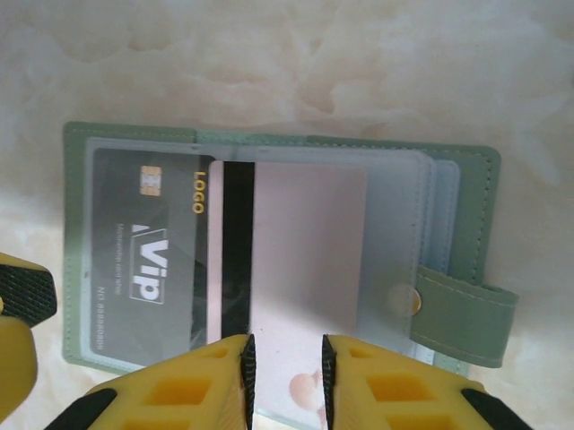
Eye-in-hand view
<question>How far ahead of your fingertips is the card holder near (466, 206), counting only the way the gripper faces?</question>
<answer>2.9 centimeters</answer>
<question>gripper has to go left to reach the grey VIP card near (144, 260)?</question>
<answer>yes</answer>
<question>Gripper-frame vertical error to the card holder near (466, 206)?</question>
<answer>up: 2.9 centimeters</answer>
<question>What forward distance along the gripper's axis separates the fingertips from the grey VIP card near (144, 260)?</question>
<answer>4.6 centimeters</answer>
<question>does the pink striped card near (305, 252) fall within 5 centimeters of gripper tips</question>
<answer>yes</answer>
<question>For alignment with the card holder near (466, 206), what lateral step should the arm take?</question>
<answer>right: 5.4 centimeters</answer>
